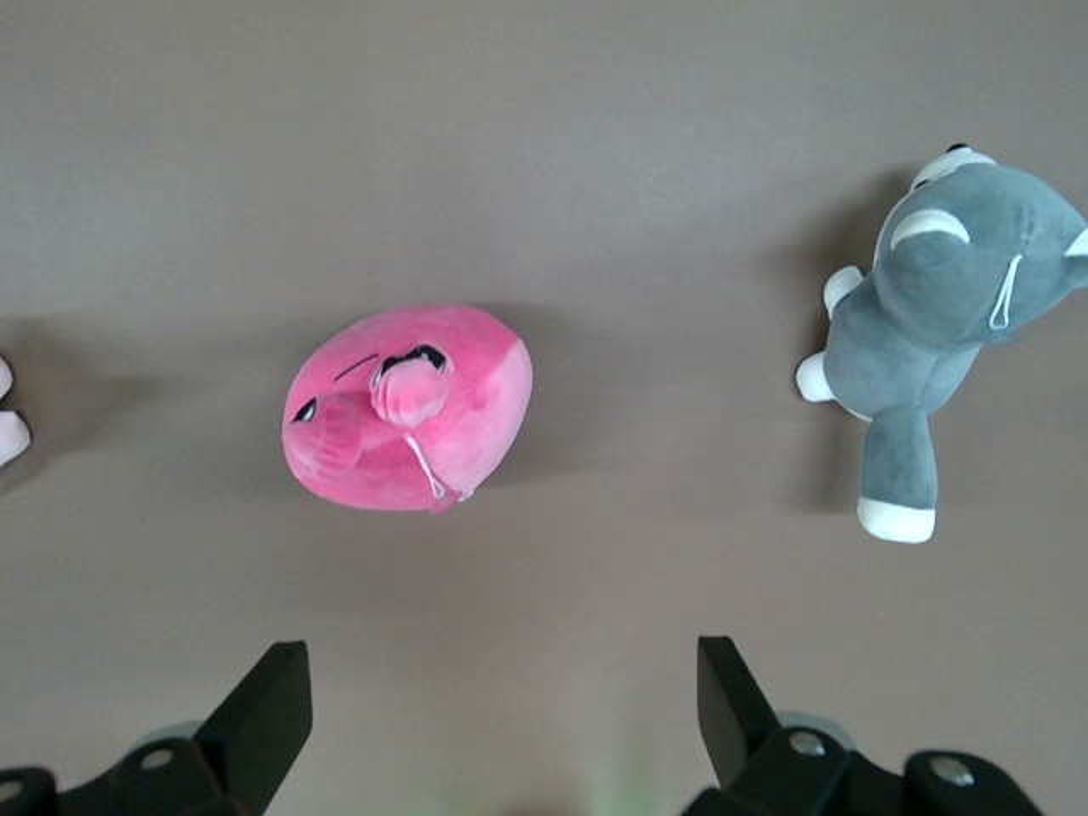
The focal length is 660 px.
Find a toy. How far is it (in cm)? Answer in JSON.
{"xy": [405, 408], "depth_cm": 37.1}
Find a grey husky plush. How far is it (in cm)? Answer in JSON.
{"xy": [983, 247], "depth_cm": 38.3}
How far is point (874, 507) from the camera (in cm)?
47.1
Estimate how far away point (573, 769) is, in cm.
66.0
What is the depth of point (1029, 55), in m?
0.492
